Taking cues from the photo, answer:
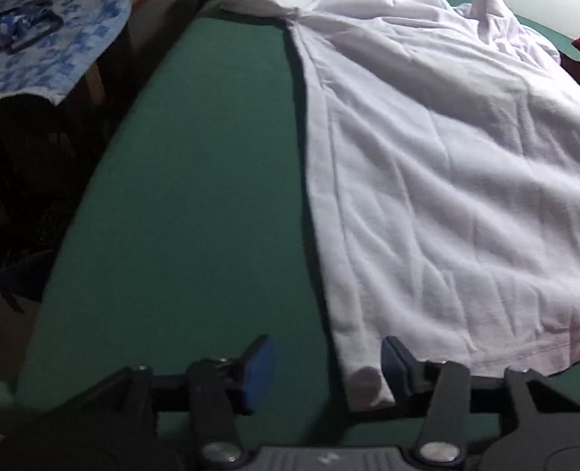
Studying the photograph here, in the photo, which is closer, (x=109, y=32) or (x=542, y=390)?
(x=542, y=390)

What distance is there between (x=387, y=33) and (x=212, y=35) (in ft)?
0.664

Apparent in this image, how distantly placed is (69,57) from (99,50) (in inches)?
1.59

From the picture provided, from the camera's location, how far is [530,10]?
61.8 centimetres

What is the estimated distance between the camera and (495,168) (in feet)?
0.839

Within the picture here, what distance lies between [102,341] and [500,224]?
0.852 ft

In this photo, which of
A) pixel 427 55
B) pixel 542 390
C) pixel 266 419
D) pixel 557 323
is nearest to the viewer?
pixel 542 390

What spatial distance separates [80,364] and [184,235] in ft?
0.314

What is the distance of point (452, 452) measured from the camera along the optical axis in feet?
0.188

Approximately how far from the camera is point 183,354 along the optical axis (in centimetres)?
17.5

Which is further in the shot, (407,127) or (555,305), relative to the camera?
(407,127)

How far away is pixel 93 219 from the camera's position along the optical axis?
21.6 centimetres

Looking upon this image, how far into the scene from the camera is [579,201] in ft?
0.761

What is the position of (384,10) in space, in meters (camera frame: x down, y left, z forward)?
(-0.292, -0.112, 0.406)

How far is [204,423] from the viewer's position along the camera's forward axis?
7.2 centimetres

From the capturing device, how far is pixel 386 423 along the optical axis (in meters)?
0.163

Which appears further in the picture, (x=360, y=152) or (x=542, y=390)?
(x=360, y=152)

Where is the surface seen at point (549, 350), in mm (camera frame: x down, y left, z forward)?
(70, -159, 182)

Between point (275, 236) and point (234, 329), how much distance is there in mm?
62

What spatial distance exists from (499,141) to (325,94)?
15.6 cm

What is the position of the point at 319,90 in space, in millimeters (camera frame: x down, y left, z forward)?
(-123, -23, 299)

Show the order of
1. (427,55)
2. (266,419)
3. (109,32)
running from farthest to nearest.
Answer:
1. (109,32)
2. (427,55)
3. (266,419)

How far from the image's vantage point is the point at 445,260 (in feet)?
0.695
